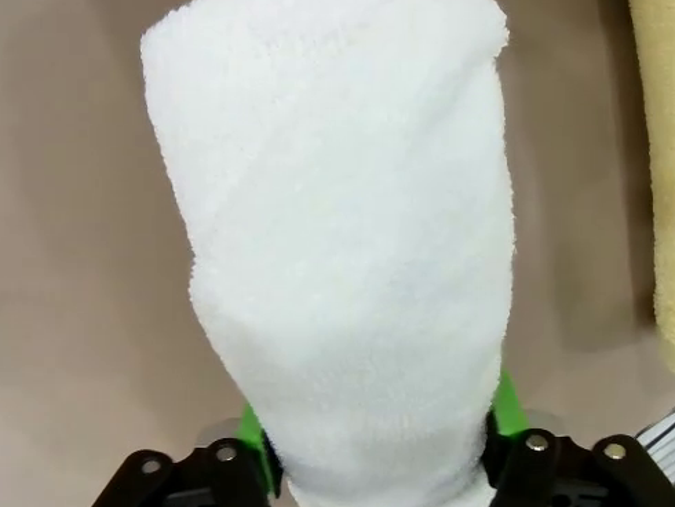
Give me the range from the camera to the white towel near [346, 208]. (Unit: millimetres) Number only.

82

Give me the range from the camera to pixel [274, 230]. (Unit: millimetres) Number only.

84

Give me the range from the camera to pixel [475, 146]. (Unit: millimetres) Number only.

82

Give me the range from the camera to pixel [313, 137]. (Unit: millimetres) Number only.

76

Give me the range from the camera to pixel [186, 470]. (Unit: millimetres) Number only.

104

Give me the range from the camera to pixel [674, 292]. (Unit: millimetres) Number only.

174

